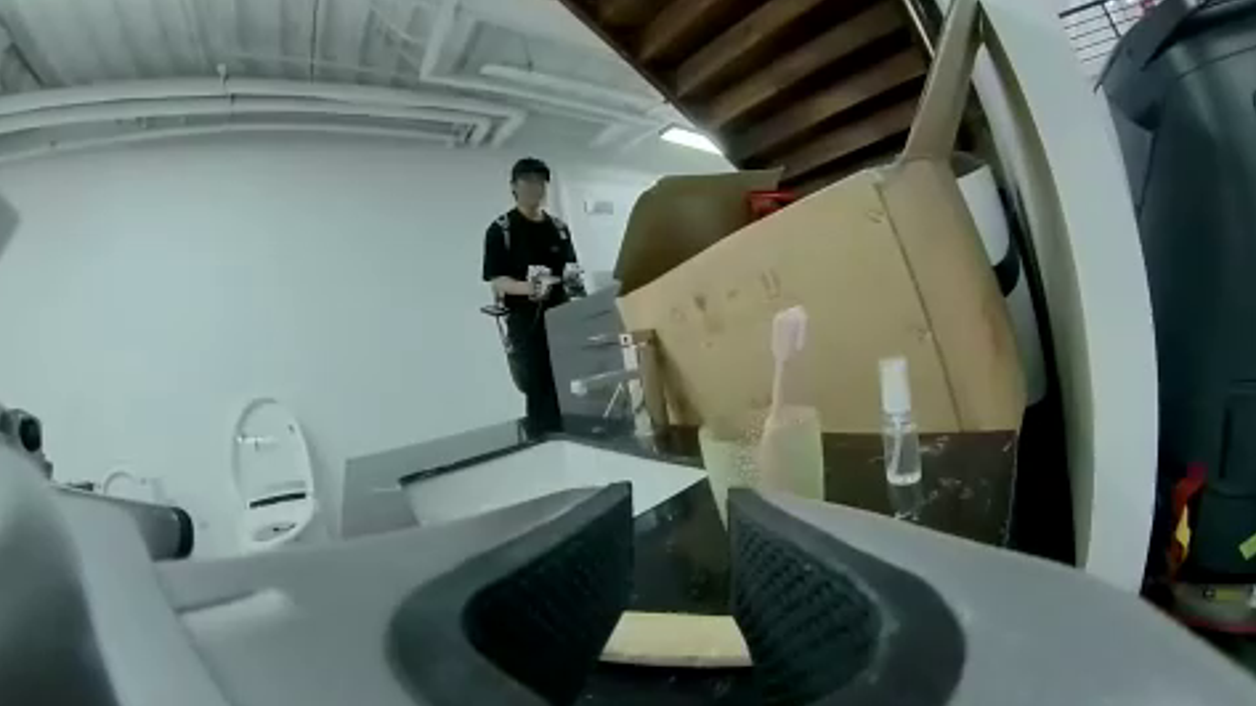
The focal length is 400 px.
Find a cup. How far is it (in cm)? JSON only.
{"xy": [787, 465], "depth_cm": 21.8}
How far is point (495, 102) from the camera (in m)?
2.212
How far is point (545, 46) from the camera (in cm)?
209.0
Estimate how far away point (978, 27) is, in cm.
47.4
